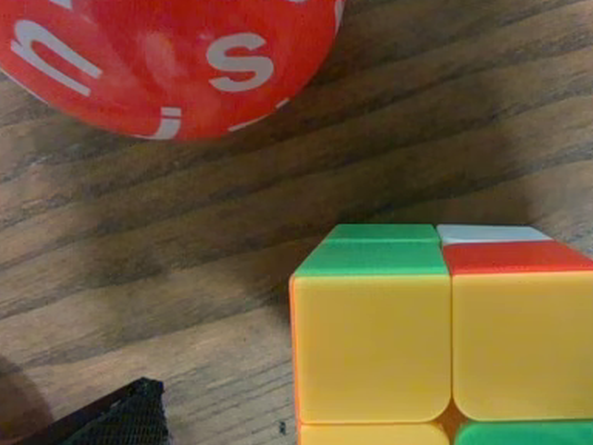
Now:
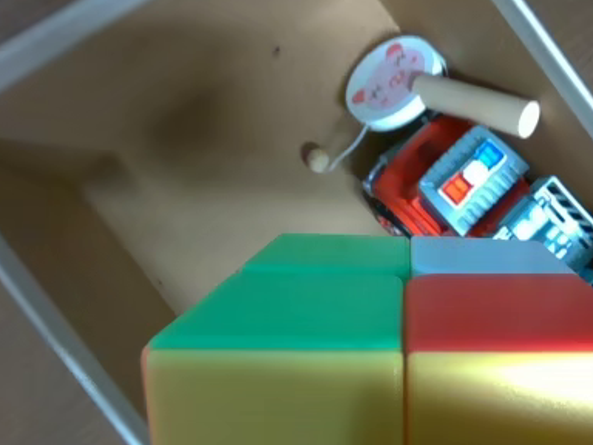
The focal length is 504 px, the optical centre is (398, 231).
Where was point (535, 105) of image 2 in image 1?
out of view
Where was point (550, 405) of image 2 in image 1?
moved
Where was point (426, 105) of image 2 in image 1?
out of view
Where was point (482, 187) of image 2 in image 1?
out of view
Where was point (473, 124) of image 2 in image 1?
out of view
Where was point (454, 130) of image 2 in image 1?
out of view
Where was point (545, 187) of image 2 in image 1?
out of view
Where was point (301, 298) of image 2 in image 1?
moved
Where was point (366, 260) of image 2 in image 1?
moved
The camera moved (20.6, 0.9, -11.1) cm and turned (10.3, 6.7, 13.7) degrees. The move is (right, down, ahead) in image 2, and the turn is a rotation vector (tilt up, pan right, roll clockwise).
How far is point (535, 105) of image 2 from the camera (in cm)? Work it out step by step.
In image 1: out of view, so can't triangulate
Depth: about 19.3 cm
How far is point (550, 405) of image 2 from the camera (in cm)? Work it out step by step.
In image 1: it moved, so can't triangulate
Depth: about 5.7 cm
